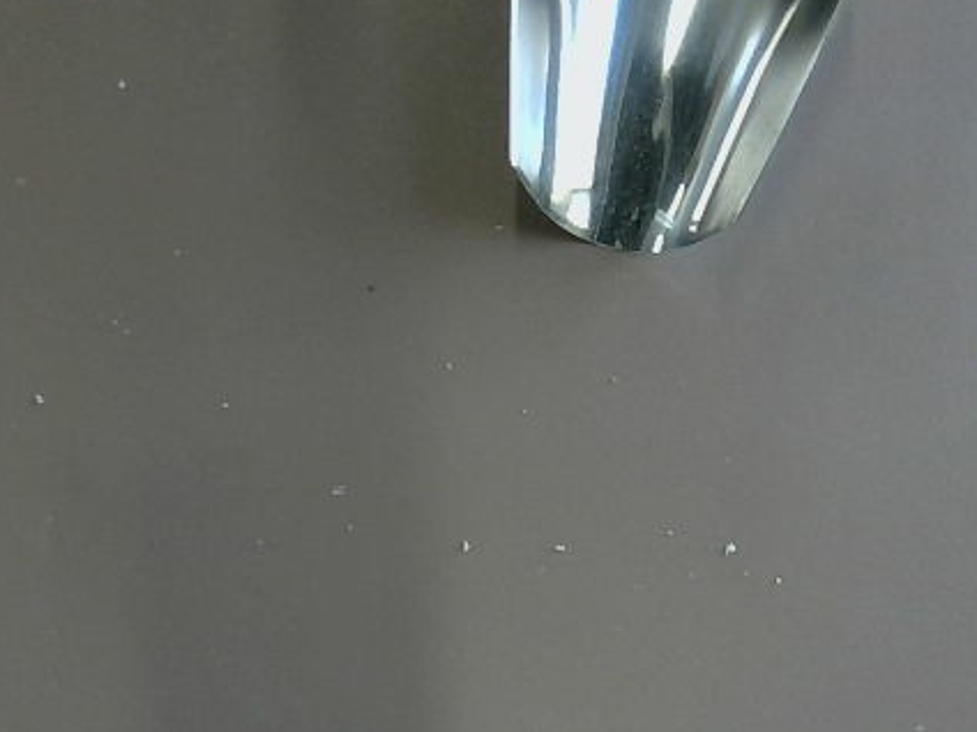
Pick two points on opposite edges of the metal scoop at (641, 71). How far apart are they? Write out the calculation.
Actual size ≈ 8.1 cm
Opposite edges: (513, 70), (808, 74)
Apparent size = √((808 − 513)² + (74 − 70)²) = 295 px
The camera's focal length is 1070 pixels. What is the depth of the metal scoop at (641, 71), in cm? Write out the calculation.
Distance = focal length × actual size / apparent size = 1070 × 8.1 / 295 = 29.4 cm
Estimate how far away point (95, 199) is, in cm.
32.3
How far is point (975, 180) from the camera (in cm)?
32.1
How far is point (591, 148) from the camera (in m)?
0.306
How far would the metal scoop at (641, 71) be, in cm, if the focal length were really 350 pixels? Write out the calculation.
Distance = focal length × actual size / apparent size = 350 × 8.1 / 295 = 9.6 cm
